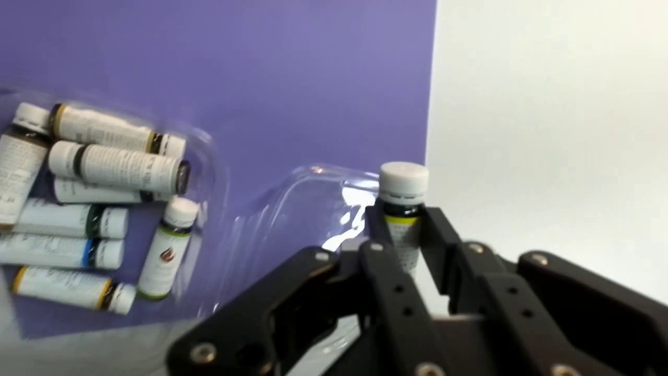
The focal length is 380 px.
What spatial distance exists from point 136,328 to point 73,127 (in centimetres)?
17.1

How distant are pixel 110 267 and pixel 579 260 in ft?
1.44

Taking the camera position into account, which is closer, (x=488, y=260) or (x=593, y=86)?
(x=488, y=260)

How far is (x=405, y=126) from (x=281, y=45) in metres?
0.12

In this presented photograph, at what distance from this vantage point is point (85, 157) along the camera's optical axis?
22.5 cm

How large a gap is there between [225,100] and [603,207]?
380mm

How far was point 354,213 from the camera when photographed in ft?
1.07

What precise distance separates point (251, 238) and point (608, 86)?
34.1 centimetres

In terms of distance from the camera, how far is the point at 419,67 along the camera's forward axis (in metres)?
0.30

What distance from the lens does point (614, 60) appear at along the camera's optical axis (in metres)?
0.34

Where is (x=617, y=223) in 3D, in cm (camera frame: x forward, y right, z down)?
(40.4, 29.6, 3.6)

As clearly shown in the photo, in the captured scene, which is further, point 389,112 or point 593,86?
point 593,86

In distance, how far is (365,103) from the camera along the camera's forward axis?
0.30m

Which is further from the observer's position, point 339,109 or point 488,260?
point 339,109

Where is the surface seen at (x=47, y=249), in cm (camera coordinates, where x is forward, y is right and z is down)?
(24.6, -18.5, 3.9)

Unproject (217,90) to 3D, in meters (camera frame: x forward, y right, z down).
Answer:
(0.268, -0.083, -0.069)

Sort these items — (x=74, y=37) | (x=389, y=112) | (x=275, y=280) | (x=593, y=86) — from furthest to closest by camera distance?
(x=593, y=86) > (x=389, y=112) > (x=74, y=37) > (x=275, y=280)

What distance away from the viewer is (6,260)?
24.1 cm

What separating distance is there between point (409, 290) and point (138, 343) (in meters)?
0.30

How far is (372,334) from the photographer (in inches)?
3.55

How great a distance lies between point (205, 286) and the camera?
315 mm

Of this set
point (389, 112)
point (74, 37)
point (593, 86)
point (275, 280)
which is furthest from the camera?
point (593, 86)

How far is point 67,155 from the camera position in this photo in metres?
0.22
